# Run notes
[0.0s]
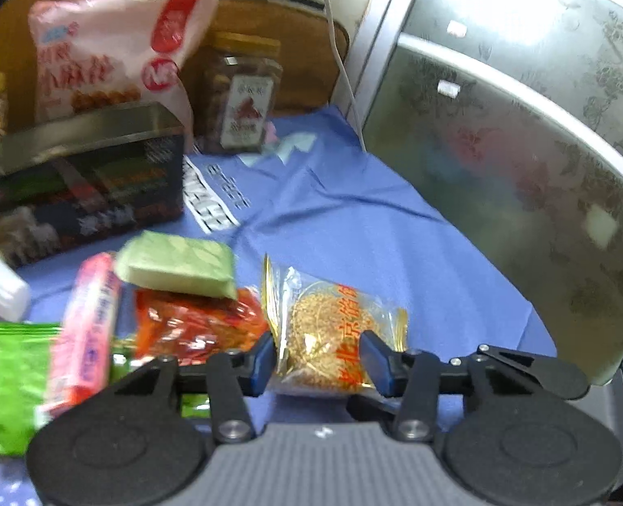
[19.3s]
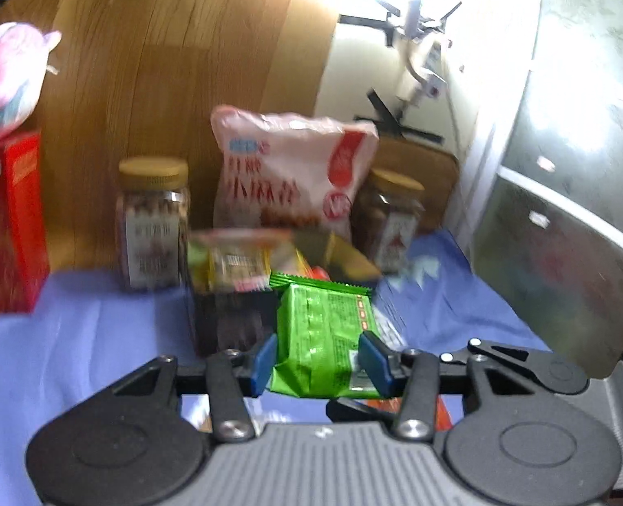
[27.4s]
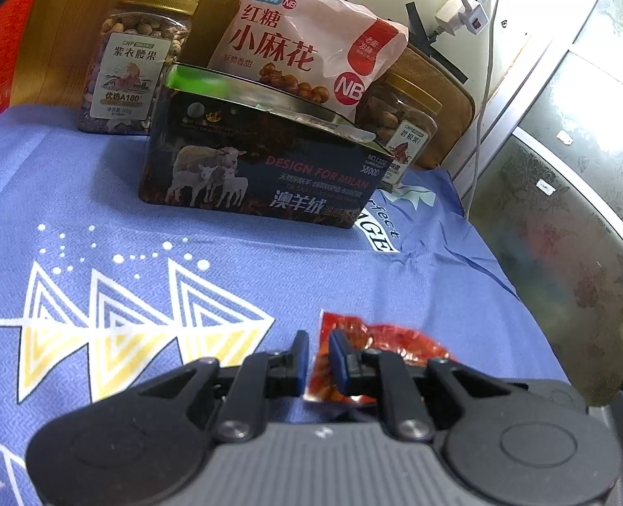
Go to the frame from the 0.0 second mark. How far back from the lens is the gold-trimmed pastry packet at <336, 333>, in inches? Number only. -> 6.0
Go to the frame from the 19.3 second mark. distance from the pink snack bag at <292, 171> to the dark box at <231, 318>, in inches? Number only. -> 8.5
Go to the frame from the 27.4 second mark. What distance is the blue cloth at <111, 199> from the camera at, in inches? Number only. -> 6.9
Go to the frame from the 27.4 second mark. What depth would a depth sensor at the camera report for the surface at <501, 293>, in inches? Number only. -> 15.2
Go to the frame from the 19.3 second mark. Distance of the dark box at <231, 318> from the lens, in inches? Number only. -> 10.6
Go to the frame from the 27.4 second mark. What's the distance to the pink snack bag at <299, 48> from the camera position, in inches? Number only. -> 11.3
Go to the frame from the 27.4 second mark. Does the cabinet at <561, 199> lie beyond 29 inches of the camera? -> no
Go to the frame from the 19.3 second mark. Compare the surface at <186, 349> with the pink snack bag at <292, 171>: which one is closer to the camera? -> surface at <186, 349>
